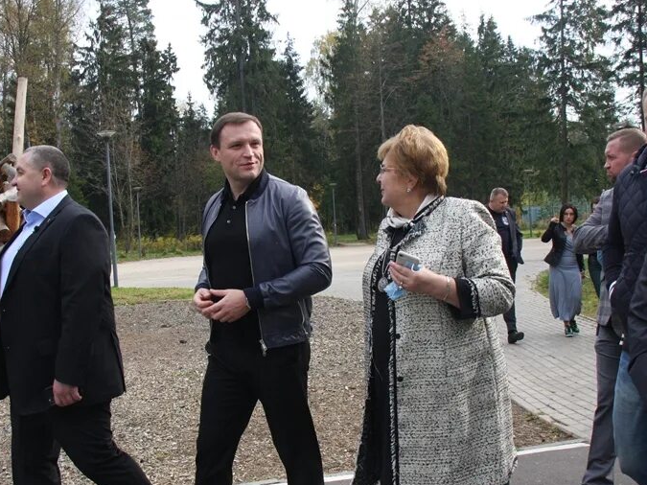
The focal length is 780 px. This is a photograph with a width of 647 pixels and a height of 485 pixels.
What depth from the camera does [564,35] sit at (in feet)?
157

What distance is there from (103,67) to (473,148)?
86.8ft

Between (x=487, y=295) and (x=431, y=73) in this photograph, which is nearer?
(x=487, y=295)

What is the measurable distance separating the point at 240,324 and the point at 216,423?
0.46 m

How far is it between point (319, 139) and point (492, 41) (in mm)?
17036

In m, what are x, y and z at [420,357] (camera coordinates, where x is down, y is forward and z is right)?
(0.42, 2.88, 0.36)

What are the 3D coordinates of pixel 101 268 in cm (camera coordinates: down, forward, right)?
(12, 345, -100)

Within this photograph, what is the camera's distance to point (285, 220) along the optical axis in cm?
352

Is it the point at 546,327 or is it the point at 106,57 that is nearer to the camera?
the point at 546,327

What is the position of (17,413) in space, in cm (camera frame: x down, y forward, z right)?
(77, 345, -139)

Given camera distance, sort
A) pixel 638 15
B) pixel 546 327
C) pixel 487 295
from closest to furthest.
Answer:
pixel 487 295 < pixel 546 327 < pixel 638 15

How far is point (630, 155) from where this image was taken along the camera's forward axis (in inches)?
164

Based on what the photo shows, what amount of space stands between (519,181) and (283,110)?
18071 mm

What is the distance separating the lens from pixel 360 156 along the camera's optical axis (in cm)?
5311

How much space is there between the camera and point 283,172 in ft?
168

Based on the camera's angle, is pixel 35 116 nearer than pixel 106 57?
Yes

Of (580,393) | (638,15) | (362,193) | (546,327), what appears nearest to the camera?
(580,393)

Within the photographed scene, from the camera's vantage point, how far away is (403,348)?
2.90 metres

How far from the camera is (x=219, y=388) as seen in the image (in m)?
3.47

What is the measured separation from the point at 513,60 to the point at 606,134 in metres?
23.9

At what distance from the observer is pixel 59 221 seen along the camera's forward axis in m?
3.46

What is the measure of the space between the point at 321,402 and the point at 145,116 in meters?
53.4

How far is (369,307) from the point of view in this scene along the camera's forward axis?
10.3ft
